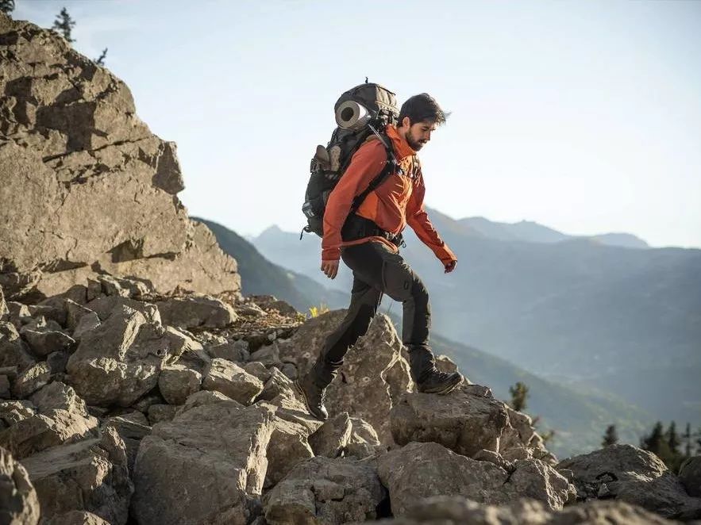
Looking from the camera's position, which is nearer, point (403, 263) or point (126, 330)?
point (403, 263)

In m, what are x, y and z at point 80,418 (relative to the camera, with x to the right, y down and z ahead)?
(-2.76, 1.59, 5.73)

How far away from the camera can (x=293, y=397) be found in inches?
296

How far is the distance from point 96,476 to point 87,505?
226mm

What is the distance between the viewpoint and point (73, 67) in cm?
1157

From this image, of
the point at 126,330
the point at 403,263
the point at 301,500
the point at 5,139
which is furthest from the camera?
the point at 5,139

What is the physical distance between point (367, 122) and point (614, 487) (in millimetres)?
5105

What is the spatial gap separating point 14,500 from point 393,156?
15.2 feet

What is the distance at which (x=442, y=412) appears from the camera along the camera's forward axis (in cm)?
604

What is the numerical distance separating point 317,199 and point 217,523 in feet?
11.9

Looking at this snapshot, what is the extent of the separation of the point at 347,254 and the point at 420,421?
1984mm

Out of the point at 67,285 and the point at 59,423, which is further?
the point at 67,285

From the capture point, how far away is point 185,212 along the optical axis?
13758 mm

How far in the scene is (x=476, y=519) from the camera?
2295 millimetres

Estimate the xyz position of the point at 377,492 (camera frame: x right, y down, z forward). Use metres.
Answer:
(0.26, 2.23, 5.44)

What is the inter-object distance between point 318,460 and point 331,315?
417 cm

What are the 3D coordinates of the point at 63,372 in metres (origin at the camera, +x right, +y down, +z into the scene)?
(-3.49, 1.34, 6.83)

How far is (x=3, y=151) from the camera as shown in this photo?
9672 millimetres

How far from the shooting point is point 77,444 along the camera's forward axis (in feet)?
16.7

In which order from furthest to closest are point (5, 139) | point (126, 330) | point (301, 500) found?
point (5, 139), point (126, 330), point (301, 500)

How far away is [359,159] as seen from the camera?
616 centimetres

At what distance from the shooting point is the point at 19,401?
19.2 feet
